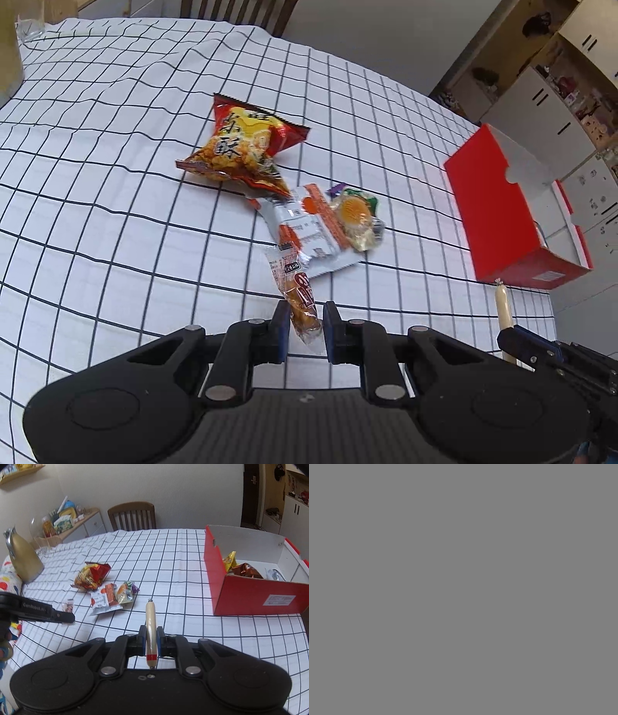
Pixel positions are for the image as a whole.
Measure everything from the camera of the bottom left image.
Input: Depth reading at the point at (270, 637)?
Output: It's 8.2 inches away.
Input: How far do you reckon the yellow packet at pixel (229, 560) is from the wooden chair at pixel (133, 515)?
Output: Around 42.1 inches, point to point.
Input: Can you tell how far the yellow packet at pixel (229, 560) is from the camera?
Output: Estimated at 13.1 inches.
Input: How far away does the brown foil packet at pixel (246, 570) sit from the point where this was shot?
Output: Close to 10.9 inches.
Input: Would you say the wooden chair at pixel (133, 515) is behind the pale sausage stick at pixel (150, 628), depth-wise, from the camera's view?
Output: yep
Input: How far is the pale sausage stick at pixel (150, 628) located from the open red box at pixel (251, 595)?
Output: Around 7.6 inches, point to point.
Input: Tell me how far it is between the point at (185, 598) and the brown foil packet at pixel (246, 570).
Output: About 6.3 inches apart.
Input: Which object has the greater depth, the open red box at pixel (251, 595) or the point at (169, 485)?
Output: The point at (169, 485) is deeper.
